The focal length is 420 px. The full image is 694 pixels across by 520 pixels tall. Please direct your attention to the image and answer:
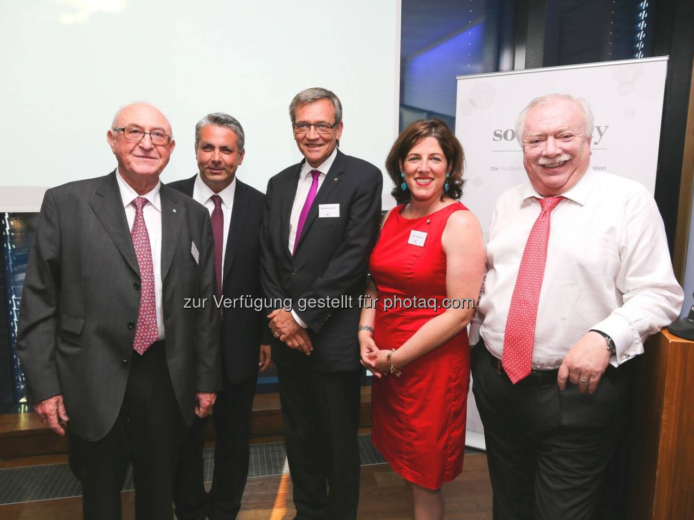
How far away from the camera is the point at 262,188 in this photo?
104 inches

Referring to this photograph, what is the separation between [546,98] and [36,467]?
327 cm

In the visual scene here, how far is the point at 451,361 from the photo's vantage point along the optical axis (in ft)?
5.11

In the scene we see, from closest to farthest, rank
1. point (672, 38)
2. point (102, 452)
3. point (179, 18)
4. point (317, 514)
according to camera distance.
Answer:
point (102, 452), point (317, 514), point (179, 18), point (672, 38)

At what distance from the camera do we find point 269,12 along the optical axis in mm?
2440

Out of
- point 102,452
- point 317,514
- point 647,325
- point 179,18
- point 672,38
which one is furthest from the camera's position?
point 672,38

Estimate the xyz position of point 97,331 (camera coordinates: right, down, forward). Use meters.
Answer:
(-0.82, 0.23, 1.34)

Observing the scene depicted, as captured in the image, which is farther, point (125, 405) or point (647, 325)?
point (125, 405)

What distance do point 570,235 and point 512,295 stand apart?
0.82 feet

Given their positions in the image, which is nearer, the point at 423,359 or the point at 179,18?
the point at 423,359

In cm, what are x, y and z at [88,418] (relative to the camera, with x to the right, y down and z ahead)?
(-85, 52, 135)

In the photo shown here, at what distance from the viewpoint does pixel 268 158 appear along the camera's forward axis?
8.52 ft

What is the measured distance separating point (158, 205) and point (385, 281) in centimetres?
90

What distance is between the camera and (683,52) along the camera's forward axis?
9.33 feet

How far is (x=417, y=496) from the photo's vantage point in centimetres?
164

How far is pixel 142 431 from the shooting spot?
58.5 inches

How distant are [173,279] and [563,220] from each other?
1.30 metres

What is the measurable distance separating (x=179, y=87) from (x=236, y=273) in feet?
4.27

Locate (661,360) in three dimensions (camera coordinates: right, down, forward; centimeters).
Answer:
(87, 28, 117)

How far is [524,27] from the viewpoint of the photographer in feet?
10.3

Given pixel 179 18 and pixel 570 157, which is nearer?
pixel 570 157

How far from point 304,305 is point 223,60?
166 centimetres

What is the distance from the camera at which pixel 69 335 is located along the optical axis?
4.44 ft
